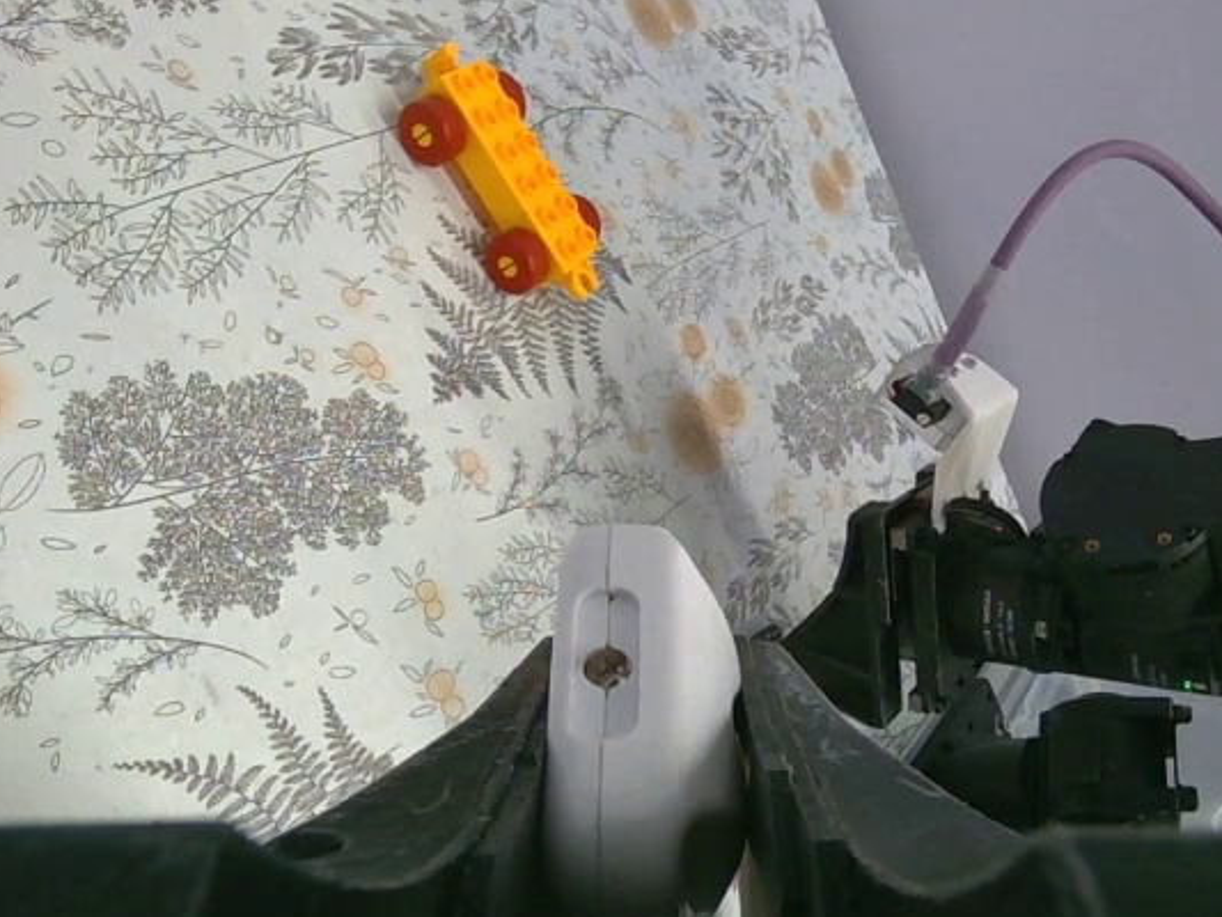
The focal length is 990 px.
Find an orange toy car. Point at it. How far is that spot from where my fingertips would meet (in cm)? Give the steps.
Where the fingertips would meet: pixel (668, 662), depth ≈ 14.9 cm
Orange toy car: pixel (466, 131), depth ≈ 42.2 cm
Forward = object depth - fingertip depth = 42.2 - 14.9 = 27.3 cm
Right of the fingertips ≈ -9.1 cm
Down from the fingertips ≈ -19.3 cm
Distance = sqrt(forward^2 + right^2 + down^2) = sqrt(27.3^2 + (-9.1)^2 + (-19.3)^2) = 34.6 cm
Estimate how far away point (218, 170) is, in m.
0.358
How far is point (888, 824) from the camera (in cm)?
8.0
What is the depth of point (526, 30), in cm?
50.4
